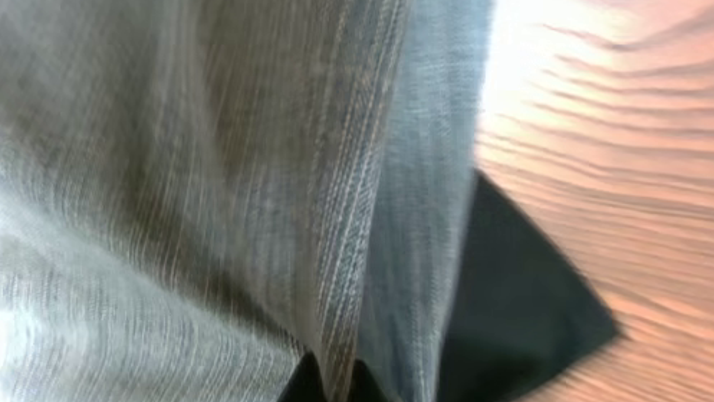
In this image, the depth of the point at <323, 55> is roughly 19 centimeters.
The depth of the point at <359, 128> is 19 centimeters.
The point at <411, 231> lies at roughly 21 centimeters from the camera.
The Euclidean distance from the point at <323, 55> to the point at <227, 335> measures 13 centimeters.
